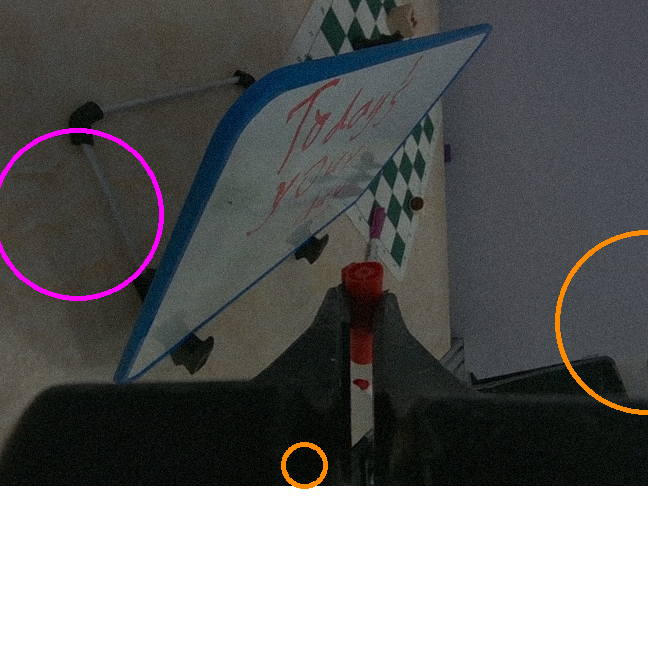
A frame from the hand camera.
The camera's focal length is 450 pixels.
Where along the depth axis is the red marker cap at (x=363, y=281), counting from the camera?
132 mm
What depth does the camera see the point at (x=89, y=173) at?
265 mm
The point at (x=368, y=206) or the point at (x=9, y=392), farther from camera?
The point at (x=368, y=206)
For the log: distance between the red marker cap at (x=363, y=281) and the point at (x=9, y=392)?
204 mm
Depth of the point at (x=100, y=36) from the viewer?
269 mm
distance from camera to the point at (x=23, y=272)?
237 mm
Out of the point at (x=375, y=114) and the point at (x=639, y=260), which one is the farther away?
The point at (x=639, y=260)
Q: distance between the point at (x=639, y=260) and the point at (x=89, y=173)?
747 mm
